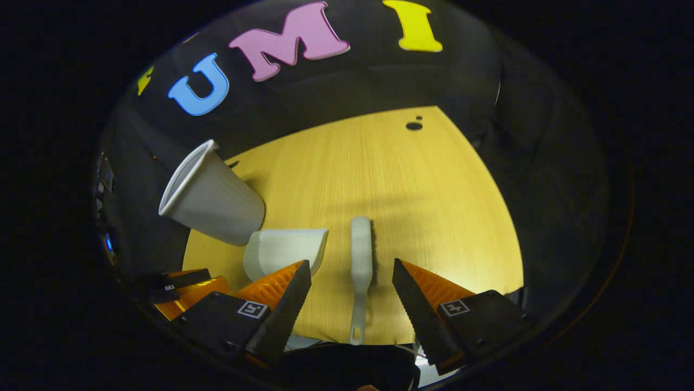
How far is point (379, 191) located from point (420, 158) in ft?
0.461

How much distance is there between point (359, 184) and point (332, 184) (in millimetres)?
66

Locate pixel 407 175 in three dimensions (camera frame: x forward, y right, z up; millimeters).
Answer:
(354, 129, 58)

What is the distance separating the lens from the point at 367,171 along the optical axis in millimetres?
393

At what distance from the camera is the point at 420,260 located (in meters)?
0.253

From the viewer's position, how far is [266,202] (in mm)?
440

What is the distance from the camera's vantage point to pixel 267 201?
0.442 metres

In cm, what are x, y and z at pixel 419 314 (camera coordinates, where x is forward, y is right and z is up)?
(7.9, 4.4, -8.0)

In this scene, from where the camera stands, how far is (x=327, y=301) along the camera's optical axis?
0.254m

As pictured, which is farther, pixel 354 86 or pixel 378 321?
pixel 354 86

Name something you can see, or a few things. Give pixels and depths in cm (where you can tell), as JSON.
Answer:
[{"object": "dustpan", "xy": [282, 250]}, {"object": "small white broom", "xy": [361, 255]}, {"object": "bin", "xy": [211, 201], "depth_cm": 26.8}]

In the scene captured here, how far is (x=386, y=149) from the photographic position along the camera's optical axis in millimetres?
418

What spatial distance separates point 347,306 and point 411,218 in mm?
209

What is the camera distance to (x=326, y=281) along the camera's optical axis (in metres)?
0.277

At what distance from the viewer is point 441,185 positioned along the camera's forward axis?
317 mm

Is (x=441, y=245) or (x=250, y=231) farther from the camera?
(x=250, y=231)

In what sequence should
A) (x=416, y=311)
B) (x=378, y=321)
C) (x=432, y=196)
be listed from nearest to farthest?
(x=416, y=311)
(x=378, y=321)
(x=432, y=196)

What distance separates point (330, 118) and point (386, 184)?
366mm
